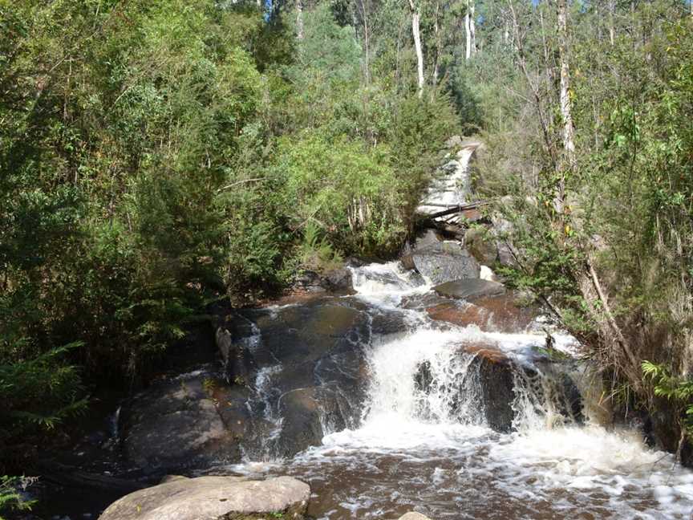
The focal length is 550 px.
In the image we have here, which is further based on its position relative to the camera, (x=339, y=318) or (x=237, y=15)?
(x=237, y=15)

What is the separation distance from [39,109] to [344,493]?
5.45 m

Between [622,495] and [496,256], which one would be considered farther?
[496,256]

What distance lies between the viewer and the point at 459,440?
797cm

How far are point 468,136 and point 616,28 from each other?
30.1 ft

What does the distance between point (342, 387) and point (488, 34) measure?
48277mm

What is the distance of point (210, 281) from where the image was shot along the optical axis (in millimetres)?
11195

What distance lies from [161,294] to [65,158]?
3.31m

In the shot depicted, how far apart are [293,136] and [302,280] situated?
6375 millimetres

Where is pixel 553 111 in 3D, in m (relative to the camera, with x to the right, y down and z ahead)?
(2.45, -1.76, 6.53)

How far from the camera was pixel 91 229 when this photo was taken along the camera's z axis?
809cm

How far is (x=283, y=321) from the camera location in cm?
1153

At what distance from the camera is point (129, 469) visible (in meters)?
6.98

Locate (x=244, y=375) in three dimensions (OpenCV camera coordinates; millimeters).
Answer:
(-1698, 1925, 9172)

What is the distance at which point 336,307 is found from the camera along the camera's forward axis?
12.3m

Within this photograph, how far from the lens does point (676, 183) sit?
593cm

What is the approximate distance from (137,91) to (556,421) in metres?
9.72

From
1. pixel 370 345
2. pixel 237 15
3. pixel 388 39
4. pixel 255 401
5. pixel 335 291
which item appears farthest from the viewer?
pixel 388 39

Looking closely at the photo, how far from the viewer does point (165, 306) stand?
331 inches

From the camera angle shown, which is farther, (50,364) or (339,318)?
(339,318)

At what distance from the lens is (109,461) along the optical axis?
7.14 metres

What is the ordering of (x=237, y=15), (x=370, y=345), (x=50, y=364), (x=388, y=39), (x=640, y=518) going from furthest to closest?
1. (x=388, y=39)
2. (x=237, y=15)
3. (x=370, y=345)
4. (x=50, y=364)
5. (x=640, y=518)

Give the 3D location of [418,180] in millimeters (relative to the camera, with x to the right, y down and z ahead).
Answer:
(2120, -2357, 16312)
